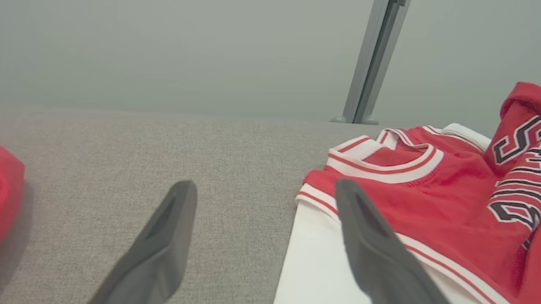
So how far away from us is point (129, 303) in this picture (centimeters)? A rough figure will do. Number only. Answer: 6
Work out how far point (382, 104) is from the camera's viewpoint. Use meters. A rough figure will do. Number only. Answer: 0.75
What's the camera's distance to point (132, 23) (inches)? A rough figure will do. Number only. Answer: 23
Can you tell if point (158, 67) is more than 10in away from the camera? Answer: Yes.
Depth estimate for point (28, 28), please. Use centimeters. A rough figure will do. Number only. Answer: 56
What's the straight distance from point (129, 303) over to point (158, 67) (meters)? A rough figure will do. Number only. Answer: 0.61
